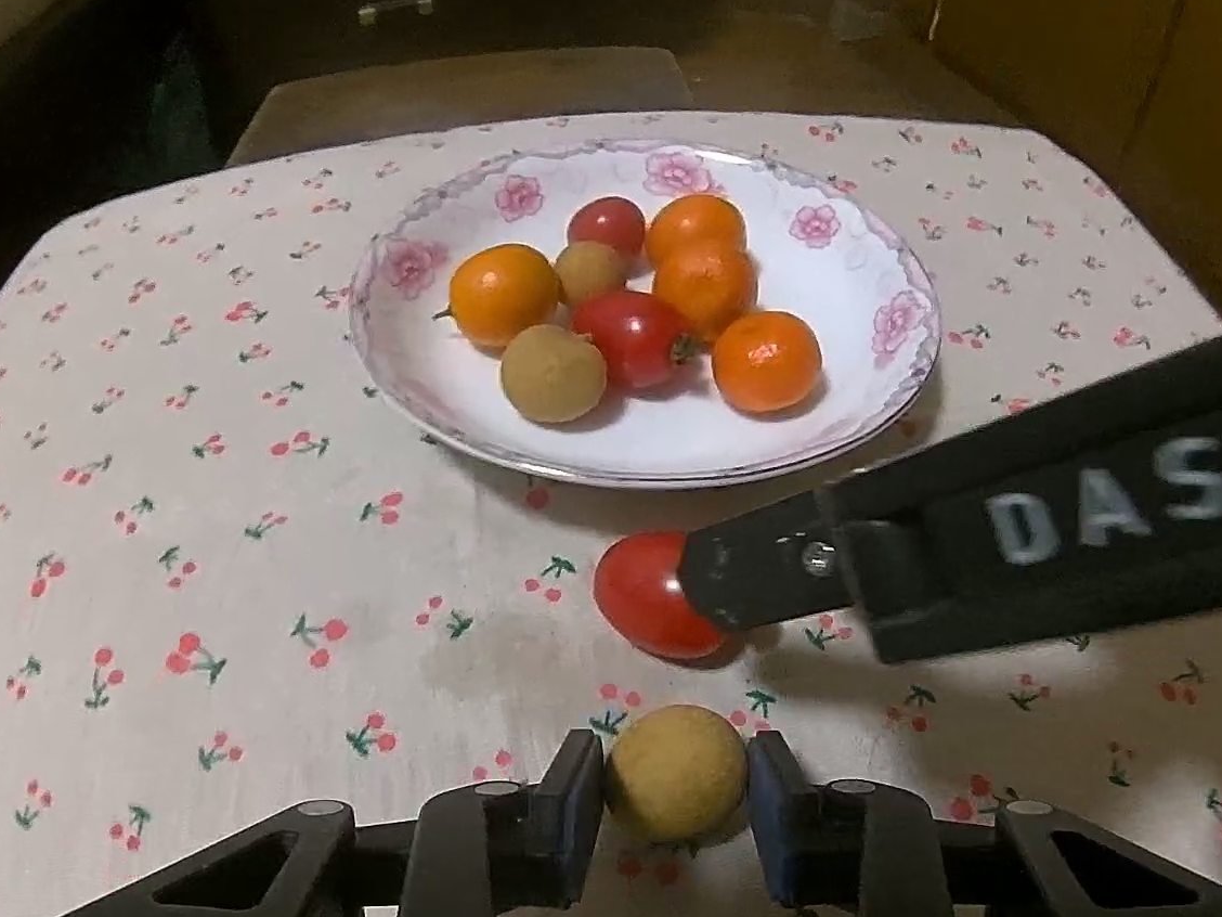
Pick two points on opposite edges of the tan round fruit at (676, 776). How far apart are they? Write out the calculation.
True size ≈ 2.6 cm
Opposite edges: (676, 706), (676, 841)
Size in pixels = 841 − 706 = 135 px
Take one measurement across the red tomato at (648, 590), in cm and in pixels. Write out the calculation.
True size ≈ 3.2 cm
Opposite edges: (626, 536), (676, 659)
Size in pixels = √((676 − 626)² + (659 − 536)²) = 133 px
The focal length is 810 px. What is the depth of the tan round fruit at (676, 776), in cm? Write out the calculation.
Depth = focal length × true size / size in pixels = 810 × 2.6 / 135 = 15.6 cm
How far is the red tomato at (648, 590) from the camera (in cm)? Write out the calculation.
Depth = focal length × true size / size in pixels = 810 × 3.2 / 133 = 19.5 cm
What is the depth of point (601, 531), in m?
0.226
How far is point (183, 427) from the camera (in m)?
0.237
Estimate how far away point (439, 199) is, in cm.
26.9
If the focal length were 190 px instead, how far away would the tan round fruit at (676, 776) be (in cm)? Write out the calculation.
Depth = focal length × true size / size in pixels = 190 × 2.6 / 135 = 3.7 cm
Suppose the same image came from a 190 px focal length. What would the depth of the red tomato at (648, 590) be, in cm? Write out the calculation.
Depth = focal length × true size / size in pixels = 190 × 3.2 / 133 = 4.6 cm
